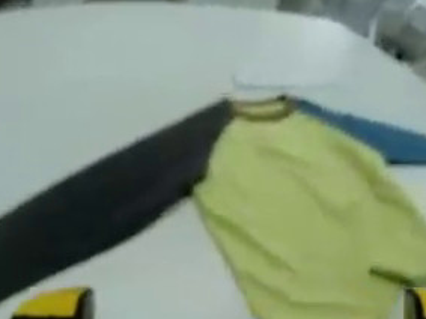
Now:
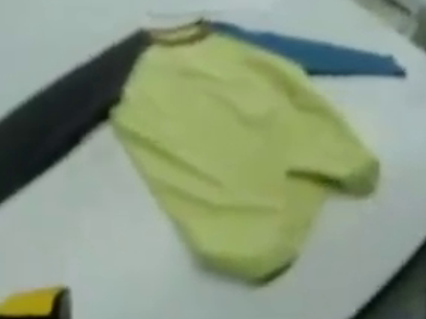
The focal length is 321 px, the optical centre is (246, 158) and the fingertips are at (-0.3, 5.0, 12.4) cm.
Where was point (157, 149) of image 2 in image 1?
[239, 234]
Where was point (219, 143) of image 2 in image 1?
[302, 234]
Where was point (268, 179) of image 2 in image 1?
[347, 275]
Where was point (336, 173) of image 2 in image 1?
[412, 274]
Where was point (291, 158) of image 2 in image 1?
[369, 254]
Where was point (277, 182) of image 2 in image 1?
[355, 279]
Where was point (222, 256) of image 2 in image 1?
out of view
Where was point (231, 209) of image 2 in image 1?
[310, 305]
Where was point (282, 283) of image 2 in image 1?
out of view
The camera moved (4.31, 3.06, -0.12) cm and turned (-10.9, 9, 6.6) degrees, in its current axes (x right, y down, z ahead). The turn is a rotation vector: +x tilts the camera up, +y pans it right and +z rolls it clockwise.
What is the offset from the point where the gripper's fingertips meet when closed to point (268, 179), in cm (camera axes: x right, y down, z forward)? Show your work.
In image 1: (347, 275)
Lens distortion: too large to triangulate
Depth by eye ≈ 35.3 cm
Right of the camera = (x − centre x) × depth ÷ focal length = (268 − 246) × 35.3 ÷ 321 = 2.4 cm
Down from the camera = (y − centre y) × depth ÷ focal length = (179 − 158) × 35.3 ÷ 321 = 2.3 cm
Offset = (right, down, depth) − fingertips = (2.4, 2.3, 35.3) − (-0.3, 5.0, 12.4) = (2.7, -2.7, 22.9) cm
Is that point where the fingertips would close? no
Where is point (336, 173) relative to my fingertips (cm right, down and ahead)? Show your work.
In image 1: (412, 274)
Lens distortion: too large to triangulate
Depth by eye ≈ 36.7 cm
Right of the camera ≈ 10.6 cm
Down from the camera ≈ 1.8 cm
Offset = (right, down, depth) − fingertips = (10.6, 1.8, 36.7) − (-0.3, 5.0, 12.4) = (10.9, -3.2, 24.3) cm
Is that point where the fingertips would close? no
